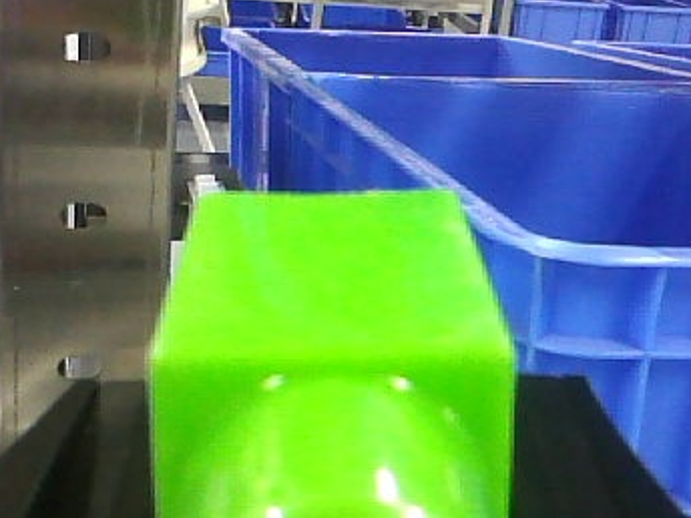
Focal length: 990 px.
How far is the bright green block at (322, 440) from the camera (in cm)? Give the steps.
Actual size: about 3.2 cm
Opposite edges: (156, 441), (511, 439)
Size in pixels = sqrt((511 - 156)^2 + (441 - 439)^2) = 355 px
Depth = focal length * actual size / size in pixels = 990 * 3.2 / 355 = 8.9 cm
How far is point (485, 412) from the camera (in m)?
0.09
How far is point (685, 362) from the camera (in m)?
0.28
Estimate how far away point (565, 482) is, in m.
0.09
